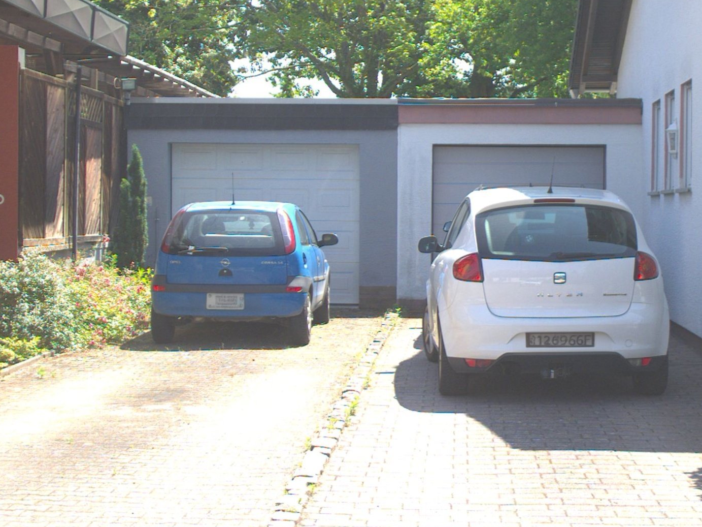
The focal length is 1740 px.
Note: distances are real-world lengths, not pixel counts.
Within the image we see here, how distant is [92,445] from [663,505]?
3.82 meters

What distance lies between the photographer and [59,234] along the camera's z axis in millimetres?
18375

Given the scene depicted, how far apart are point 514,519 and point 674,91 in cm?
1197

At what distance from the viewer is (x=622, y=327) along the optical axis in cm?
1256

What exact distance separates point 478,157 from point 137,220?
4.48m

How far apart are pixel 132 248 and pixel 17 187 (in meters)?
4.14

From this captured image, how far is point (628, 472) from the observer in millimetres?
10026

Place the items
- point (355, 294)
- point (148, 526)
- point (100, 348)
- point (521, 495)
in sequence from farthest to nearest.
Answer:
point (355, 294) → point (100, 348) → point (521, 495) → point (148, 526)

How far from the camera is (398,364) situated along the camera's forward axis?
15902 millimetres

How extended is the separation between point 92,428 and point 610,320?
12.4ft

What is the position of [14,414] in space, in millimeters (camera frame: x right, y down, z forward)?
(-2397, 1072, 12413)

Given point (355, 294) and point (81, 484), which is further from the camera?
point (355, 294)

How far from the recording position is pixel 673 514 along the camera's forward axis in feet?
28.8

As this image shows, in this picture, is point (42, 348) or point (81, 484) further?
point (42, 348)

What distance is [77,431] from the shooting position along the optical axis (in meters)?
11.6

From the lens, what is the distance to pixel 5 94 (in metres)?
17.4

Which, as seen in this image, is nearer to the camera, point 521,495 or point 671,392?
point 521,495

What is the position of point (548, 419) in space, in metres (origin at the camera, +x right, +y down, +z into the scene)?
(1.38, 1.08, 12.15)

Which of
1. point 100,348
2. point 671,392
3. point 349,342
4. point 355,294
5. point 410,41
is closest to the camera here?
point 671,392

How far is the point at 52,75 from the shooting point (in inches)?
784

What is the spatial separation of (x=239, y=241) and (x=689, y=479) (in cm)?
829

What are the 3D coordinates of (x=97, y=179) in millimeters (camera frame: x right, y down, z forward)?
(-2910, -957, 19987)

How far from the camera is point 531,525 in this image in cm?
847
